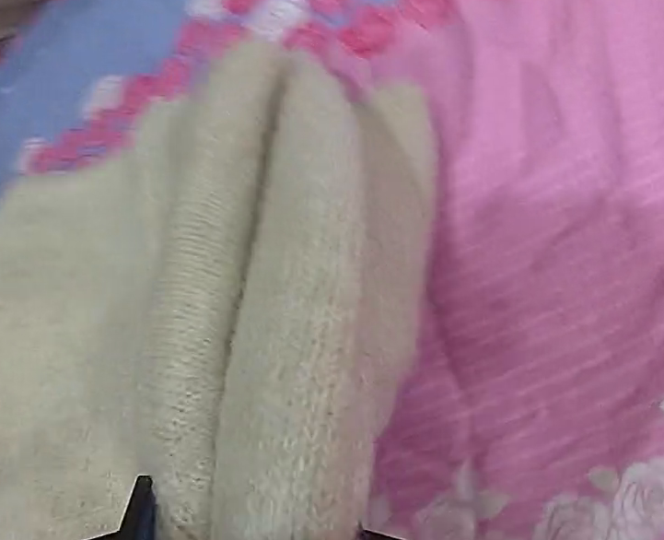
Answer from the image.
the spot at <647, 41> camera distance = 17.3 cm
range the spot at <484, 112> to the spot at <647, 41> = 7.2 cm
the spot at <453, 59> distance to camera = 21.5 cm
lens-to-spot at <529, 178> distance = 18.8 cm
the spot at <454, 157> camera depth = 20.4 cm
